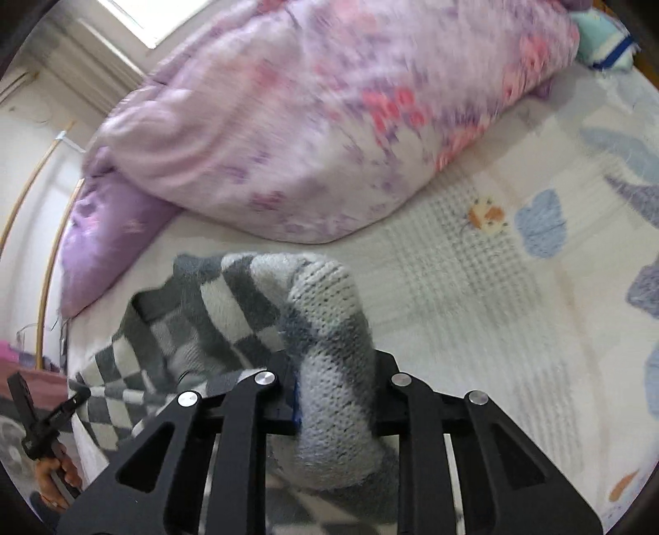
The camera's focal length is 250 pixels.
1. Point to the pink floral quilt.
329,123
